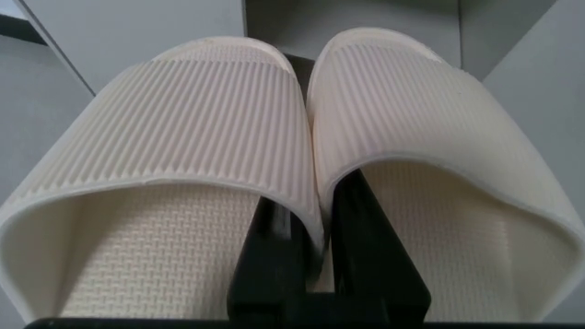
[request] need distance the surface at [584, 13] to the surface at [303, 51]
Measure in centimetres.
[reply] 31.1 cm
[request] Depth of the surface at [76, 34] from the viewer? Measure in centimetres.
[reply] 38.8 cm
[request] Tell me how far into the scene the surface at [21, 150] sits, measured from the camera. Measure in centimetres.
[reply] 74.7 cm
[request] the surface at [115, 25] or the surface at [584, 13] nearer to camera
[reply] the surface at [584, 13]
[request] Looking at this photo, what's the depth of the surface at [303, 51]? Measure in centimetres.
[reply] 45.7 cm
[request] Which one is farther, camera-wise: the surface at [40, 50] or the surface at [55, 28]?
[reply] the surface at [40, 50]
